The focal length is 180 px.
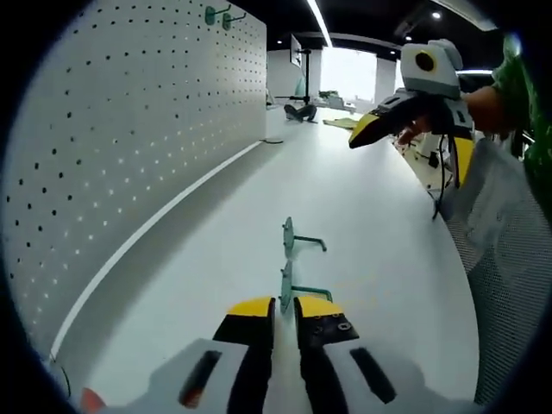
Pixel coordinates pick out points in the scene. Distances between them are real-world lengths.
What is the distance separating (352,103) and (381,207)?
5.456 meters

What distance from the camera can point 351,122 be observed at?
2.795ft

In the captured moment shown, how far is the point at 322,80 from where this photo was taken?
4172 millimetres

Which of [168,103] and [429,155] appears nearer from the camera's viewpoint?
[168,103]

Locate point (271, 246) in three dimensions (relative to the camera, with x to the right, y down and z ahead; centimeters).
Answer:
(-1.1, 3.6, 18.8)

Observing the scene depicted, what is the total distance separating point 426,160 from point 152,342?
475.4 centimetres

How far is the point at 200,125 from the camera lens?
0.255m

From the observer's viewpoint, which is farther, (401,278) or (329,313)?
(401,278)

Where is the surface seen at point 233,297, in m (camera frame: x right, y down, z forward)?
(-0.041, 0.072, 0.139)

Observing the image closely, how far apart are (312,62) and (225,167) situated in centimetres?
567.4

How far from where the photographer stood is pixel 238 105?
33.9 cm

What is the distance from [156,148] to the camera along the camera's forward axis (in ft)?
0.616

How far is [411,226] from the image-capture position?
211mm

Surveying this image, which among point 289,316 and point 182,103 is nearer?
point 289,316

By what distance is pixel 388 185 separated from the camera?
0.302 m

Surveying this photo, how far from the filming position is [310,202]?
253mm

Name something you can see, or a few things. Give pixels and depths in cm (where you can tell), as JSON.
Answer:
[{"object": "white table", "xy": [371, 216], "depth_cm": 22.9}, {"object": "white pegboard", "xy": [130, 129]}]

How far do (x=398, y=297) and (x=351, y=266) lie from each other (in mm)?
59
